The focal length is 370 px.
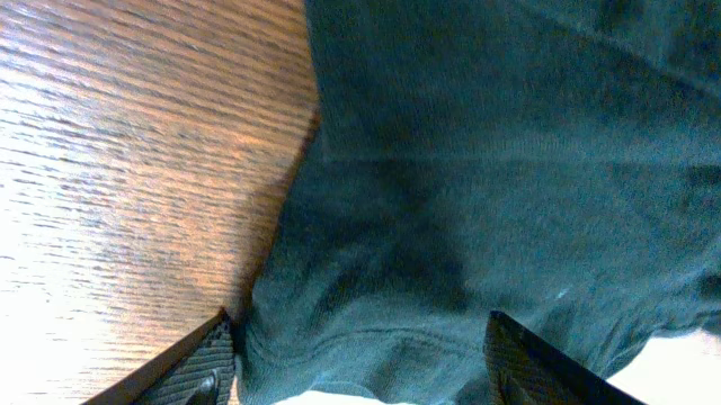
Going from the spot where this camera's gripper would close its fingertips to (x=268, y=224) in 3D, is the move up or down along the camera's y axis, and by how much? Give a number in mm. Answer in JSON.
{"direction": "up", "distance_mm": 29}

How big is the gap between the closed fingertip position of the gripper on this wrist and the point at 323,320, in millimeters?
10

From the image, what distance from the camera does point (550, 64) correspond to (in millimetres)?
79

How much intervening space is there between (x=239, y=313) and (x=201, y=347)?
0.72 inches

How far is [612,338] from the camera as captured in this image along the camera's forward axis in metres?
0.142

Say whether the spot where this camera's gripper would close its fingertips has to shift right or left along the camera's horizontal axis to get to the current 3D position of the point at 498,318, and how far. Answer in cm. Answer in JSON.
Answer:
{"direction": "right", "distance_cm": 3.4}

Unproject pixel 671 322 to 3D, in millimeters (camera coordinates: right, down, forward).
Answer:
(125, 48, 146)

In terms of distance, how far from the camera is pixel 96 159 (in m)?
0.069

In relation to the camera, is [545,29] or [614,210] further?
[614,210]

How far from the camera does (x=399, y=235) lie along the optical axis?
0.306 feet

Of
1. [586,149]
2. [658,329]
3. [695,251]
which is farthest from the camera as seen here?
[658,329]

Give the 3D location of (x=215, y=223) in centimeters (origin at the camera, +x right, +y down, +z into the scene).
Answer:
(-3.2, 0.4, 8.1)

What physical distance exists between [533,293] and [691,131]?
0.061 meters

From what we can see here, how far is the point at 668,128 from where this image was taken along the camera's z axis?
9.2 centimetres

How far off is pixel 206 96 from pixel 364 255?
5.1cm

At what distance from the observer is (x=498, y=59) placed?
0.248 ft

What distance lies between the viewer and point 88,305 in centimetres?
8.5

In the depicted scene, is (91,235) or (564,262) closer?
(91,235)

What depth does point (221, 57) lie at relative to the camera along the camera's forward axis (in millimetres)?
65

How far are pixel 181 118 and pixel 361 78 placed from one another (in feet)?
0.115

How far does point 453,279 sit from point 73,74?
0.096m

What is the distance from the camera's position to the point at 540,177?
9.3cm

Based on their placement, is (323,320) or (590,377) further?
(323,320)

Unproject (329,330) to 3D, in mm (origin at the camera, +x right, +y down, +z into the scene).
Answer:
(-9, 35, 100)

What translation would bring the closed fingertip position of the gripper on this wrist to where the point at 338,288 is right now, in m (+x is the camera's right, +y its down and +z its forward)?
(-0.005, -0.012, 0.000)

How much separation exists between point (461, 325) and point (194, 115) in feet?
0.313

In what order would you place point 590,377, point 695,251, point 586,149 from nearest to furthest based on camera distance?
point 590,377
point 586,149
point 695,251
